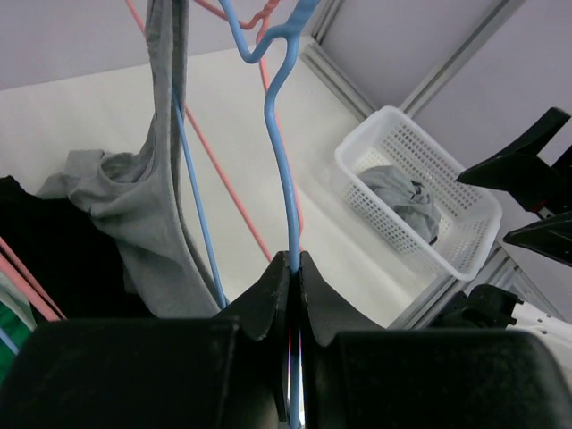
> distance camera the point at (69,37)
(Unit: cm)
57.4
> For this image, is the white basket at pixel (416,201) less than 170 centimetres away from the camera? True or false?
True
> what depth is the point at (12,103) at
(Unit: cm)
57.7
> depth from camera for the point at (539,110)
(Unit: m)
0.677
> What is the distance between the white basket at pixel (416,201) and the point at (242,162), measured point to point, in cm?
35.2
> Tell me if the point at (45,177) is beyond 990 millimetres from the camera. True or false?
False
